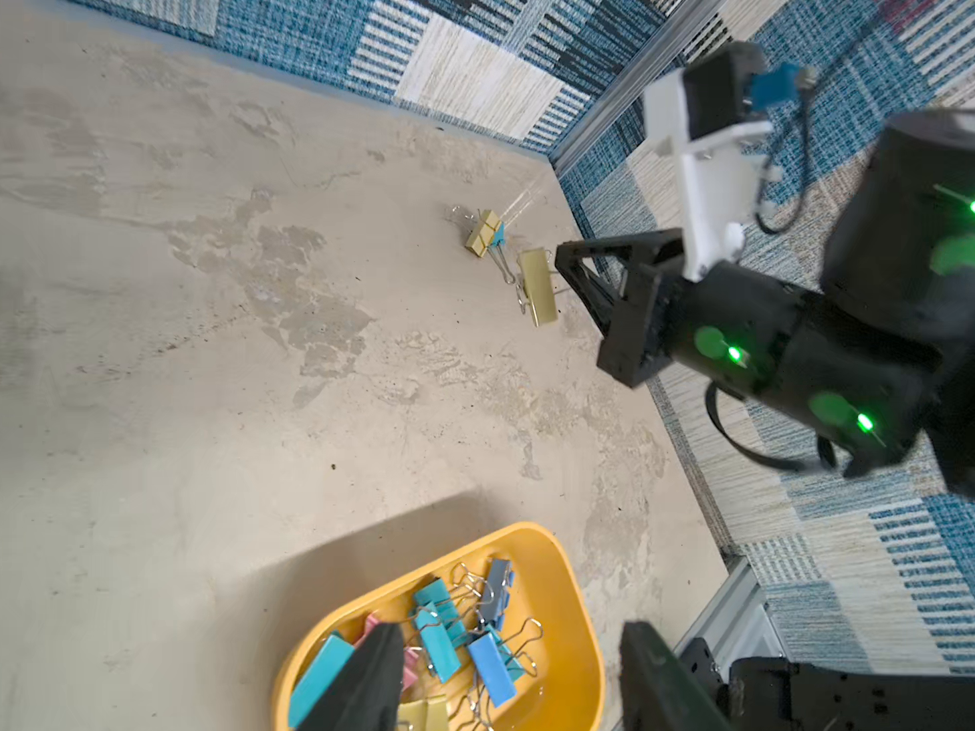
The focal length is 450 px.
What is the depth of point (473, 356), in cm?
50.7
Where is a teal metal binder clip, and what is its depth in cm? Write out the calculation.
Location: (441, 655)
Endpoints: (419, 607), (450, 676)
Size in the image = √((450 - 419)² + (676 - 607)²) = 76 px
True size ≈ 5.4 cm
Depth = focal length · true size / size in the image = 450 · 5.4 / 76 = 32.0 cm
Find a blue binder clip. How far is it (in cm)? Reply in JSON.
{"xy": [485, 655], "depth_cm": 35.1}
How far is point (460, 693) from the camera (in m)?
0.36
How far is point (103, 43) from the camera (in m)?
0.39
